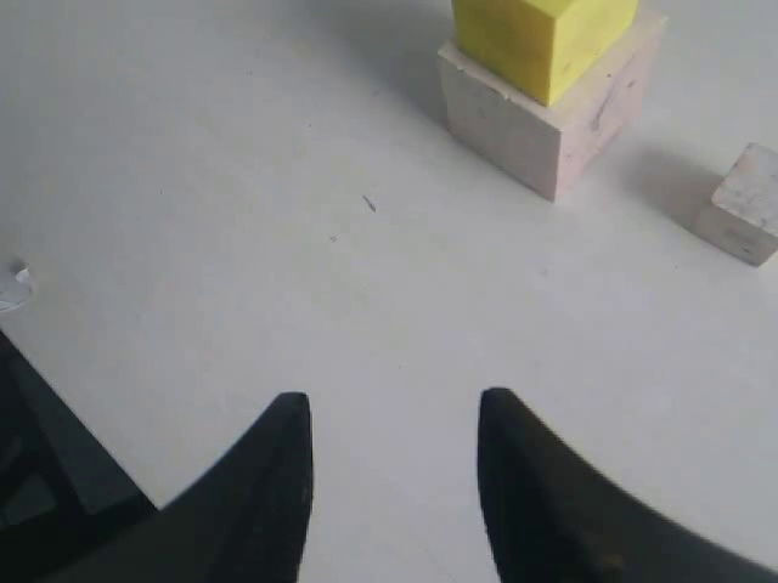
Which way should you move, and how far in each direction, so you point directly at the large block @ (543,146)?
81mm to the right, 25mm up
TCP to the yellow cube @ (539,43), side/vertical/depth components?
64mm to the right, 74mm up, 169mm forward
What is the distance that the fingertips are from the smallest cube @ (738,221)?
247mm
